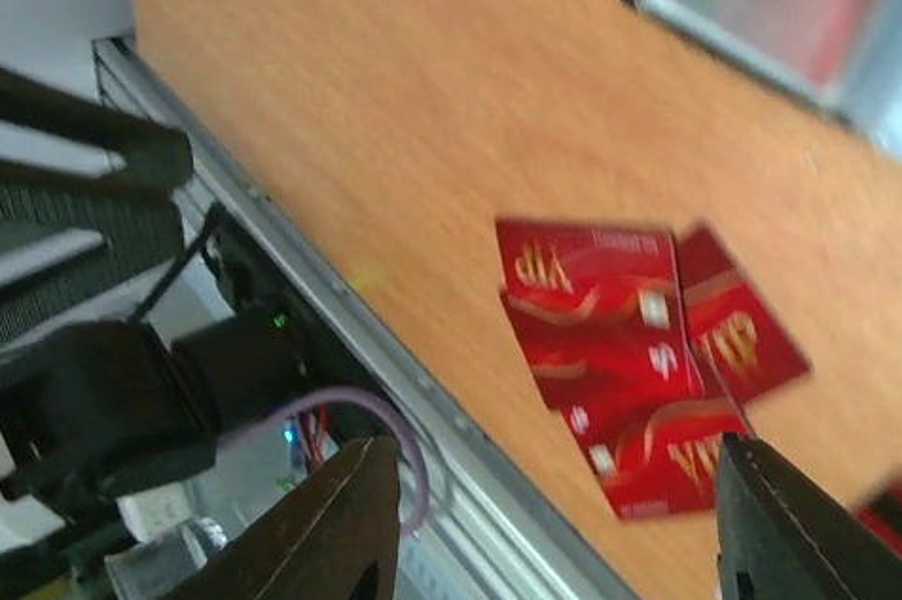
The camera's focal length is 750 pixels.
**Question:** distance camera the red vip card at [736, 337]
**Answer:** Approximately 22.2 cm.

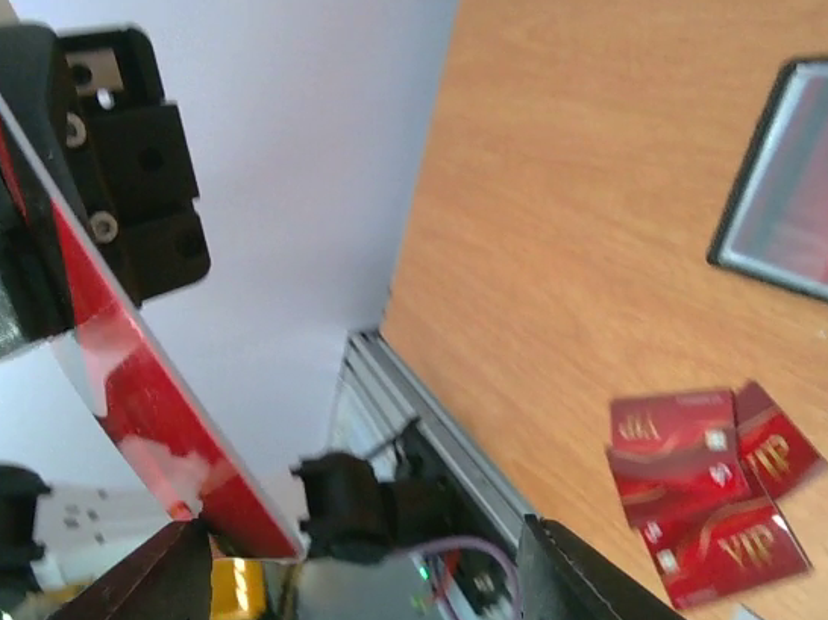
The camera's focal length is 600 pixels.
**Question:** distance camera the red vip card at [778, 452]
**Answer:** Approximately 28.6 cm.

